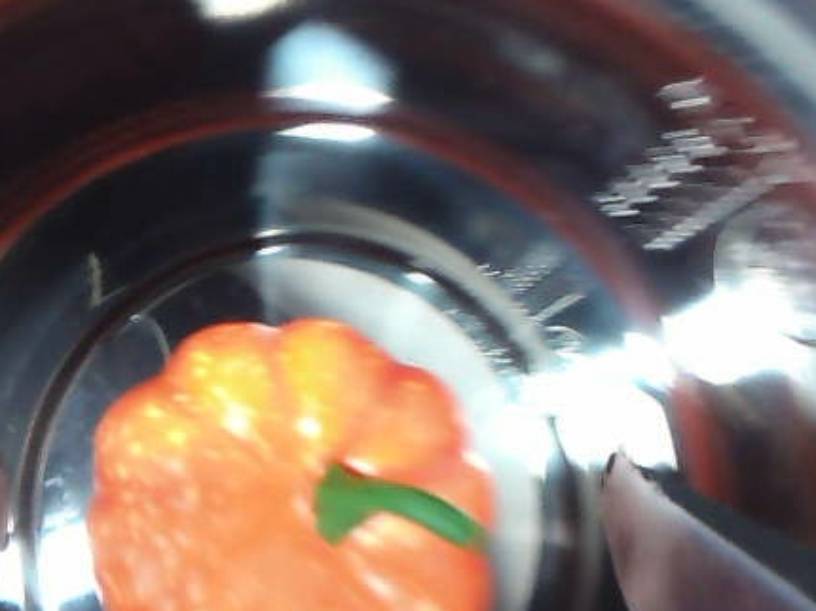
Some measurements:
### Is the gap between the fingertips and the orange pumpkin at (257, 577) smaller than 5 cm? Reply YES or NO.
YES

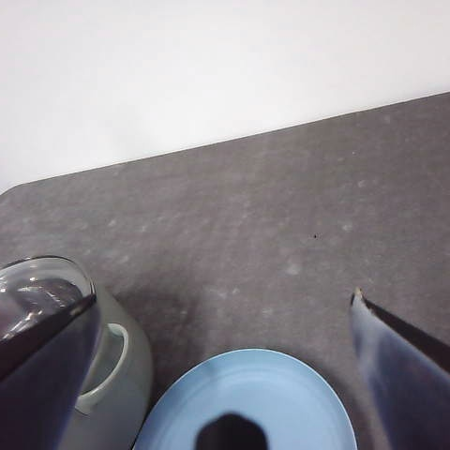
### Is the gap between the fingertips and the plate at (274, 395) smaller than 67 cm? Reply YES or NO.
YES

